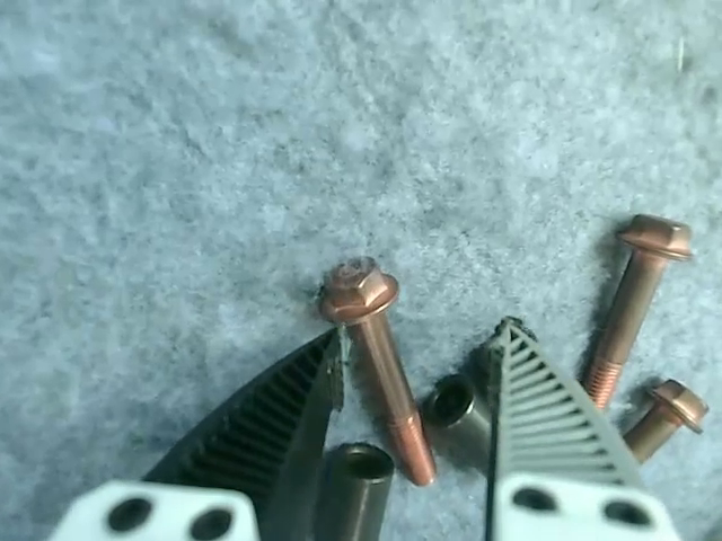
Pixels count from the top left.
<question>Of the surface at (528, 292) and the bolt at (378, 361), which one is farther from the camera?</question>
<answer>The surface at (528, 292), I'd say.</answer>
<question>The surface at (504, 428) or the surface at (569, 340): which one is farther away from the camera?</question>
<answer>That would be the surface at (569, 340).</answer>
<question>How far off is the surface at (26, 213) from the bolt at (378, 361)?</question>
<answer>It's about 0.086 metres.</answer>
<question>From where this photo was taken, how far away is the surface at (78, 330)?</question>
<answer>I'd say 0.116 metres.</answer>
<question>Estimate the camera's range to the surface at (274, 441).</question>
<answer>About 0.094 metres.</answer>
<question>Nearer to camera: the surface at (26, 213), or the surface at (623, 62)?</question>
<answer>That would be the surface at (26, 213).</answer>
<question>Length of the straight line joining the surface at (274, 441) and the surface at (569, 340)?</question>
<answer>roughly 0.107 metres</answer>
